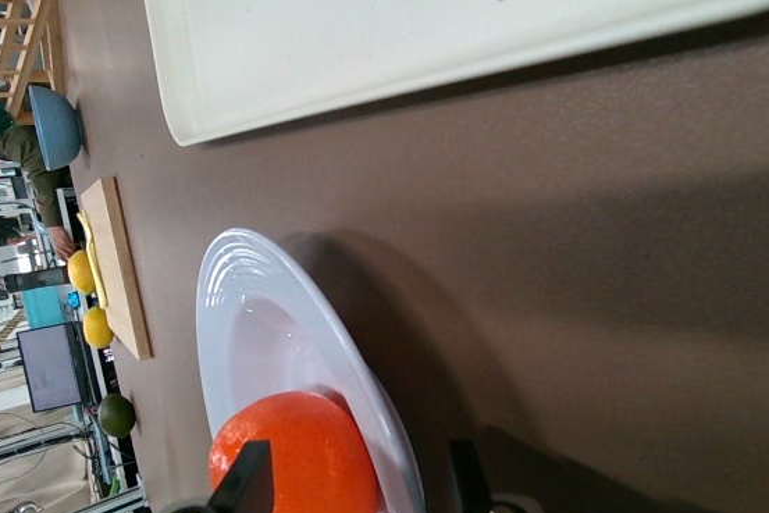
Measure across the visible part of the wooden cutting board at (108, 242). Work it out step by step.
True size ≈ 23.8 cm
Edges: (96, 182), (132, 353)
Size in pixels = sqrt((132 - 96)^2 + (353 - 182)^2) = 175 px
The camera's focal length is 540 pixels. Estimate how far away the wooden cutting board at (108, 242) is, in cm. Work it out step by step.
Distance = focal length * true size / size in pixels = 540 * 23.8 / 175 = 73.4 cm
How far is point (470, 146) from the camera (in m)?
0.147
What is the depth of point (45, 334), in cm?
227.5
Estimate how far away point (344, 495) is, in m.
0.189
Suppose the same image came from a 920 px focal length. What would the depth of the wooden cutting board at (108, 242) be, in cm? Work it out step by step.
Distance = focal length * true size / size in pixels = 920 * 23.8 / 175 = 125.1 cm
